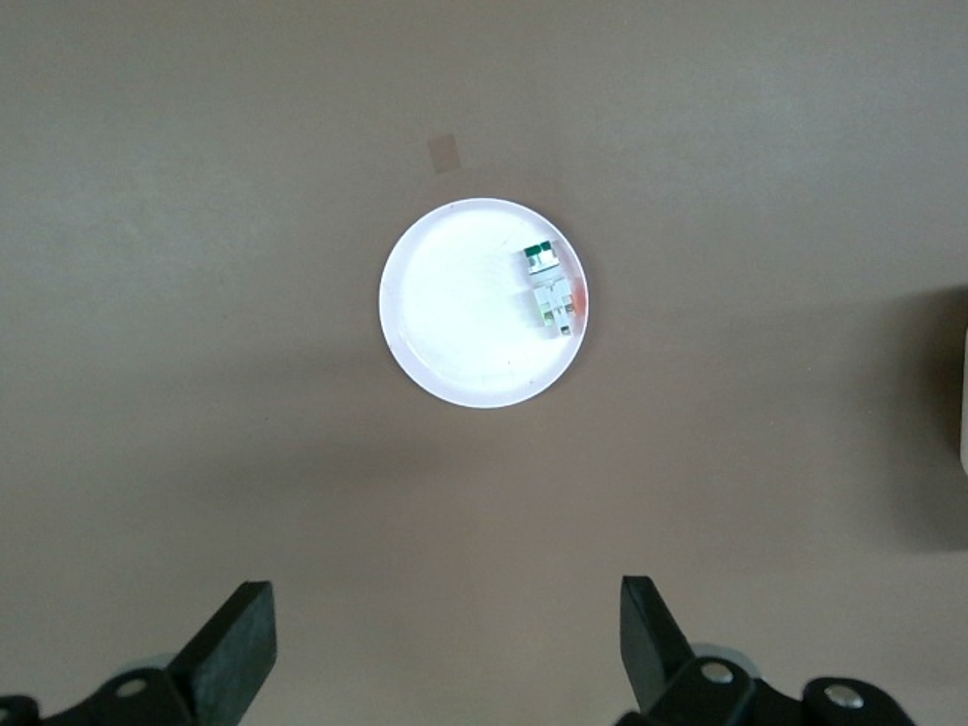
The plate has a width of 0.183 m.
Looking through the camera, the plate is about 0.536 m away.
